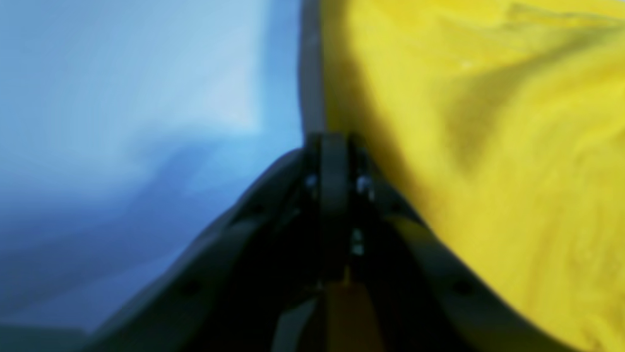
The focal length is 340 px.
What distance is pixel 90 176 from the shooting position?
0.306 ft

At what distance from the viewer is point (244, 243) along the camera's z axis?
0.238ft

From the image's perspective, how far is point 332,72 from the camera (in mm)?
121

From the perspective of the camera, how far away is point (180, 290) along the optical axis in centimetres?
6.2

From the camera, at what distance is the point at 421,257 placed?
0.224 feet

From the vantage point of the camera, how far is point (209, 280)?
0.211 ft

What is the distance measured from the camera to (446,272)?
0.212 ft

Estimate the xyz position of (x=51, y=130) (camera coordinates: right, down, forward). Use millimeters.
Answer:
(-67, -12, 91)

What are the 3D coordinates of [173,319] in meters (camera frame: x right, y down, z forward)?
(-0.022, 0.023, 0.057)

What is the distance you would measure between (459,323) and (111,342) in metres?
0.054

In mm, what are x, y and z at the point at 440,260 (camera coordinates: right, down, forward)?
(26, 17, 67)

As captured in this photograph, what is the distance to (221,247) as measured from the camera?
71 millimetres

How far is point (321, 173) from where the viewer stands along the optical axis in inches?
3.76
